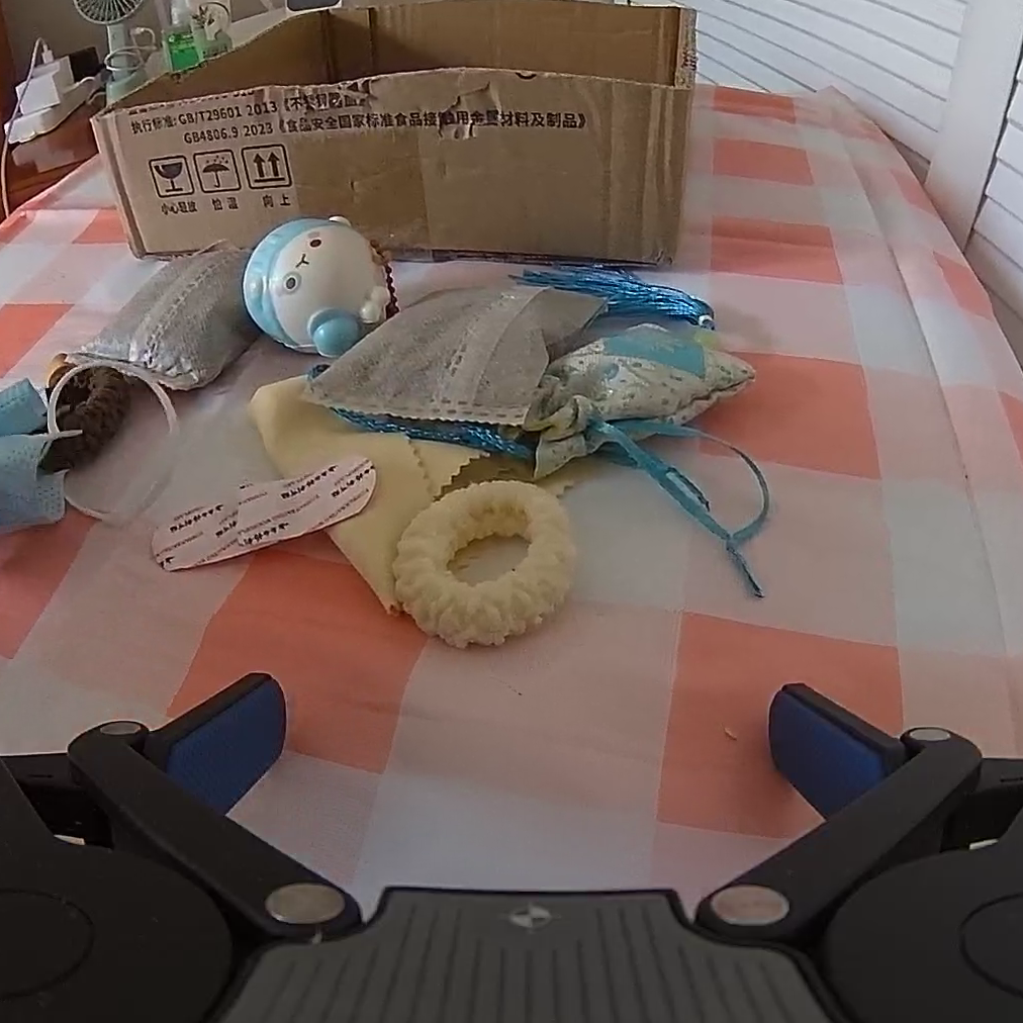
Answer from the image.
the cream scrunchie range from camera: 16.6 centimetres
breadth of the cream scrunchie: 4.5 centimetres
